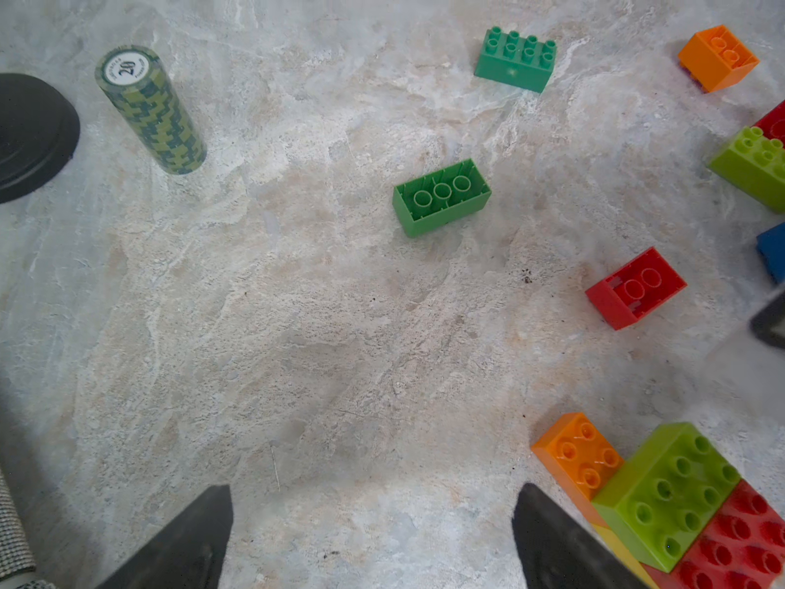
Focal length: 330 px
### If the goal is to get the studs-up green brick near x=515, y=58 farther from the photo's vertical midline, should I tap its right or left side?
Left

### Turning the picture 90 degrees clockwise into portrait, which half would hold the studs-up green brick near x=515, y=58, the bottom or top?
Bottom

